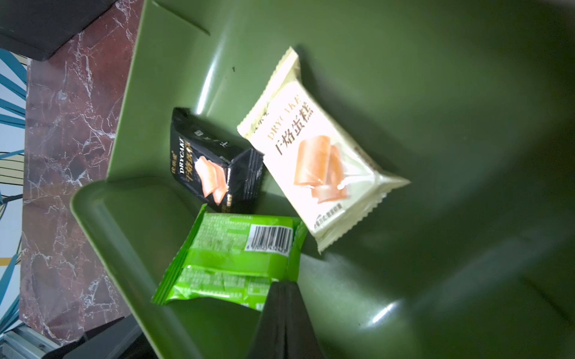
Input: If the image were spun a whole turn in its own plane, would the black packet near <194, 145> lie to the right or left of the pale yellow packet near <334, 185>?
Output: Left.
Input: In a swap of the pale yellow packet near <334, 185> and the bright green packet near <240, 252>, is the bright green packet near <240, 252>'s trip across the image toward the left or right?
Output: Right.
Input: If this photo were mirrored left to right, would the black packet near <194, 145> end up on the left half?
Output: No.
